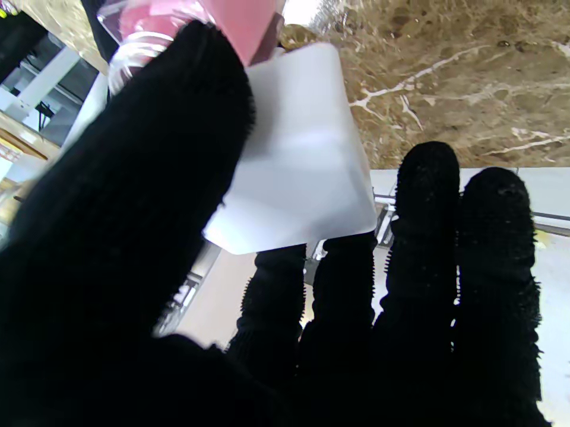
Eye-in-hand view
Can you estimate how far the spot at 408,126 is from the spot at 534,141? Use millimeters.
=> ~171 mm
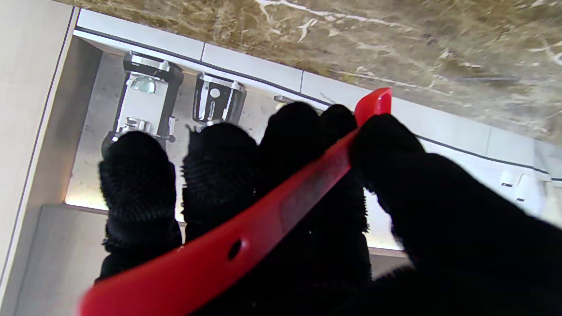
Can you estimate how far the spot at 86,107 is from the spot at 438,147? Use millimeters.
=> ~914 mm
